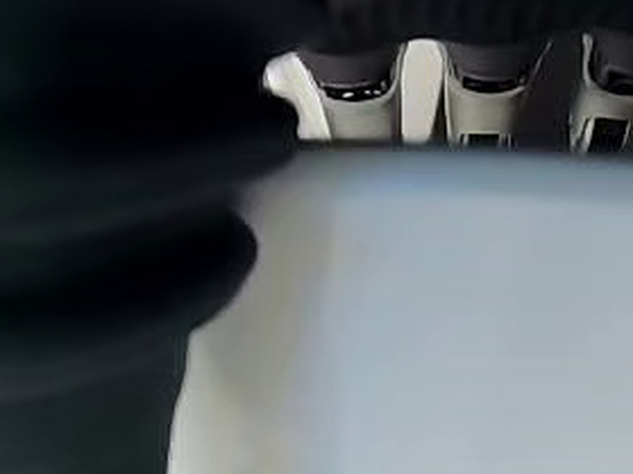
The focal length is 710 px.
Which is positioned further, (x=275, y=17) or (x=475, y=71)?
(x=475, y=71)

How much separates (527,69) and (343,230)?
72 millimetres

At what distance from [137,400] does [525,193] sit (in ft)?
0.14

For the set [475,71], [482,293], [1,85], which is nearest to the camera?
[1,85]

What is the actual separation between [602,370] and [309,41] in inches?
1.92

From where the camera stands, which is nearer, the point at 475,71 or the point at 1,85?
the point at 1,85

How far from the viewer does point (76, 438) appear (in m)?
0.06

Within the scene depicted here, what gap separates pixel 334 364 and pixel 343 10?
0.133 ft

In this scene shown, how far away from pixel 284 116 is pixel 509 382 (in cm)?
3.9

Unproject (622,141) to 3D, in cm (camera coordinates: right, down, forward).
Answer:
(6.4, -2.0, 14.5)

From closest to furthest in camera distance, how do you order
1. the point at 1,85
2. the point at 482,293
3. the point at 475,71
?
the point at 1,85 < the point at 482,293 < the point at 475,71

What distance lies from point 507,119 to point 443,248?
79 mm

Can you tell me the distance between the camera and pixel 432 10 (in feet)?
0.29

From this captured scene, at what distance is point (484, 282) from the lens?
7.8cm

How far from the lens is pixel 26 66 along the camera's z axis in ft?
0.17

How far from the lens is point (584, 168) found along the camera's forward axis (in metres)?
0.07

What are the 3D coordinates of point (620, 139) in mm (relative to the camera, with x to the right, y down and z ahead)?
(63, -20, 145)

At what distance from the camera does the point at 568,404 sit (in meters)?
0.08

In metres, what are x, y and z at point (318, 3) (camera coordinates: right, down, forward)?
(0.001, -0.020, 0.067)

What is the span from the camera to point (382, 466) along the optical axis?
0.09 meters

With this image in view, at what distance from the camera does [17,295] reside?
5.8 cm

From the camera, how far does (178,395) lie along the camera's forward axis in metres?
0.07

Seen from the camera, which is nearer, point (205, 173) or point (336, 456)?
point (205, 173)
